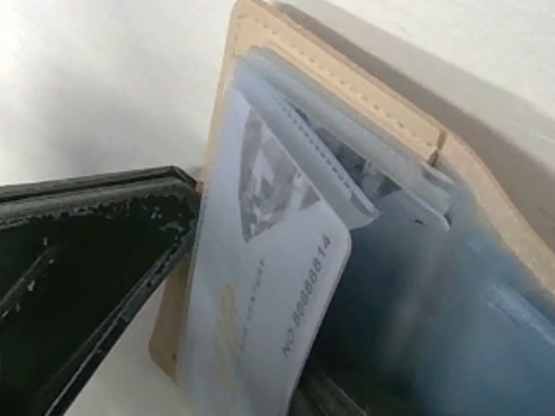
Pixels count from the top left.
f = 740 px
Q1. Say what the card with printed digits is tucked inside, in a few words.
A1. a clear plastic sleeve

Q2. which one closer to camera, pixel (5, 317) or the card at (262, 320)?
A2. In this photo, of pixel (5, 317) and the card at (262, 320), the one closer to the camera is the card at (262, 320).

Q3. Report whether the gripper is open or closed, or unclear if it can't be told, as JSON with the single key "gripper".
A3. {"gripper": "unclear"}

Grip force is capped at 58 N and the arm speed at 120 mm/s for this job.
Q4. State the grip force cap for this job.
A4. 58 N

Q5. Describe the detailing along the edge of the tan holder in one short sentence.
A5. A line of stitching runs along its edge.

